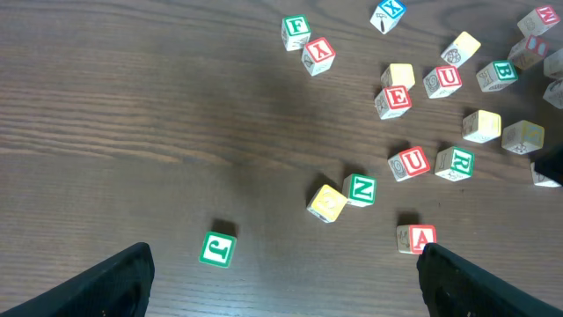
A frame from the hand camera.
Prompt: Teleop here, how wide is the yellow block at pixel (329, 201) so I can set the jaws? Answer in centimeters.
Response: 3.2 cm

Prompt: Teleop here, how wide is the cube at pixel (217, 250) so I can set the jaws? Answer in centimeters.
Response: 3.1 cm

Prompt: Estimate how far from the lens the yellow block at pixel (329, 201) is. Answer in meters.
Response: 0.308 m

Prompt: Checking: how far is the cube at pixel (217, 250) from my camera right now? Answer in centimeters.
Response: 28.5 cm

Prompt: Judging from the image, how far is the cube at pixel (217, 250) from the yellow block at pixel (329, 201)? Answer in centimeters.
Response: 12.6 cm

